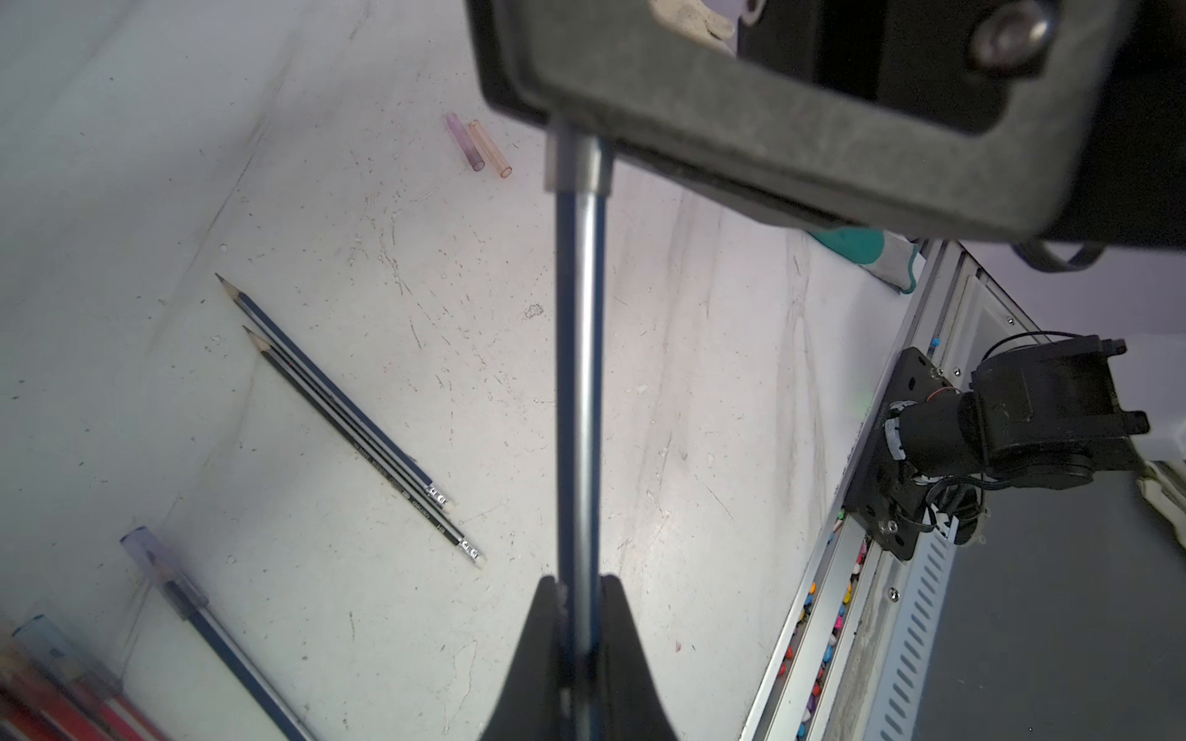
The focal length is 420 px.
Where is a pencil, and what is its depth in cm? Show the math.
Location: (281, 343)
Edge pixels: (220, 282), (450, 511)
Span in pixels = sqrt((450 - 220)^2 + (511 - 282)^2) = 325 px
Real span ≈ 18.2 cm
Depth = focal length * real span / span in pixels = 420 * 18.2 / 325 = 23.5 cm
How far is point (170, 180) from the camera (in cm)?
24.9
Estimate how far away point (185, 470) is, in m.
0.214
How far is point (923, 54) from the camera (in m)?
0.061
